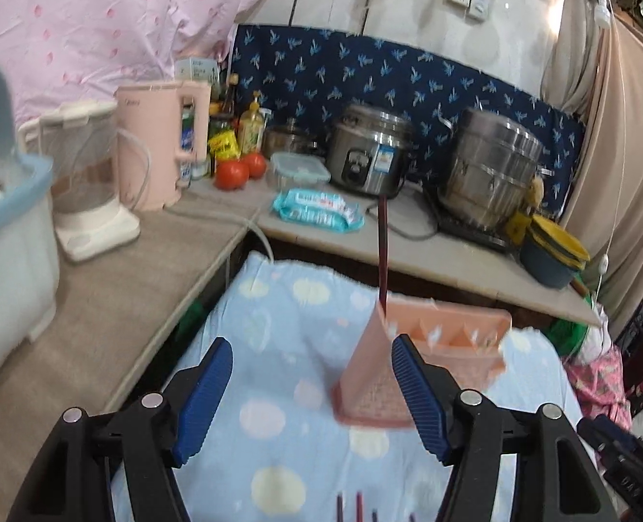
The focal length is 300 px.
**From where this photo was taken, how far away is the spot at (118, 476)?**
Approx. 18.0 centimetres.

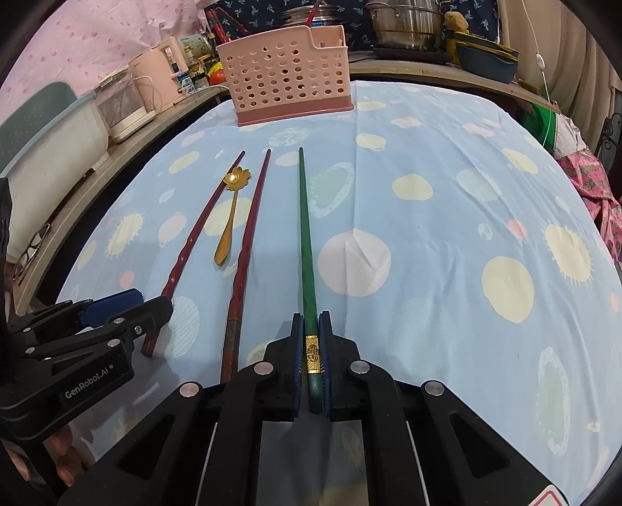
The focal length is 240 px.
**From where this photo was taken, how far away is the spot at (334, 374)?**
Approx. 7.3 centimetres.

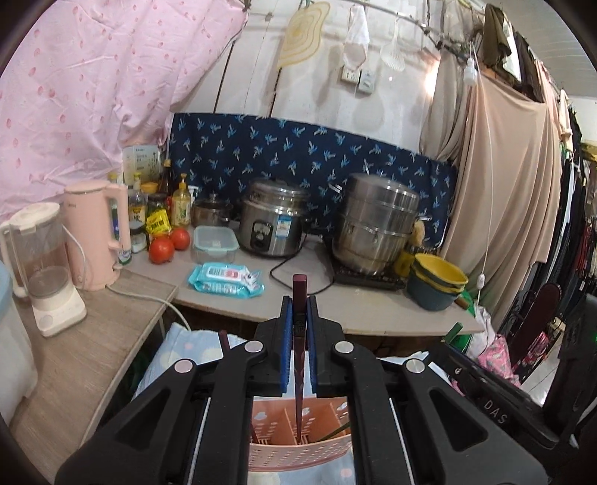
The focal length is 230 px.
**From where this photo was taken, how far away is the spot at (122, 315)?**
Approx. 35.3 centimetres.

